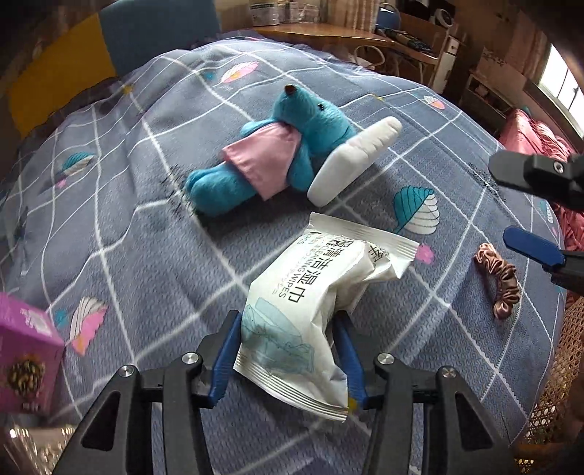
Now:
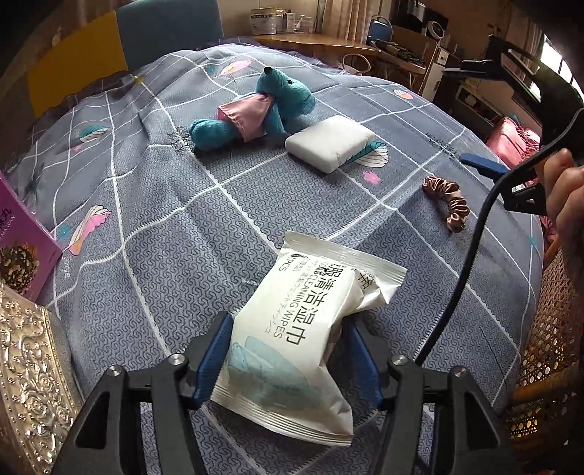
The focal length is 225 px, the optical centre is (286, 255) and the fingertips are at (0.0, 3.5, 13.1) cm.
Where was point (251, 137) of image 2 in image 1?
[272, 195]
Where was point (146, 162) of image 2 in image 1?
[136, 238]
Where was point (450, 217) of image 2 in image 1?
[499, 304]
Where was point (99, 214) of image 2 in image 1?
[95, 312]
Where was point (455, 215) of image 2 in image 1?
[505, 305]
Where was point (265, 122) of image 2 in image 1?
[289, 172]
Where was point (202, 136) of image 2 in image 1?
[206, 200]
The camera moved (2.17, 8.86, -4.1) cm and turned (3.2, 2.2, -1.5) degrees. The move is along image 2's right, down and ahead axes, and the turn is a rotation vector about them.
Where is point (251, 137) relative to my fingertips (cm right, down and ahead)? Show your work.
In image 1: (272, 195)
Lens distortion: too large to triangulate
Depth by eye ≈ 21.8 cm
Right of the camera ≈ -3.9 cm
Down from the camera ≈ -12.7 cm
From the fingertips = (right, down, depth) - fingertips = (-3.9, -12.7, 21.8) - (0.0, 3.5, 13.1) = (-3.9, -16.2, 8.7) cm
Between the fingers? no
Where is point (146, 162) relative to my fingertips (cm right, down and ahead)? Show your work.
In image 1: (136, 238)
Lens distortion: too large to triangulate
Depth by eye ≈ 19.7 cm
Right of the camera ≈ -15.5 cm
Down from the camera ≈ -10.2 cm
From the fingertips = (right, down, depth) - fingertips = (-15.5, -10.2, 19.7) - (0.0, 3.5, 13.1) = (-15.5, -13.7, 6.6) cm
Between the fingers? no
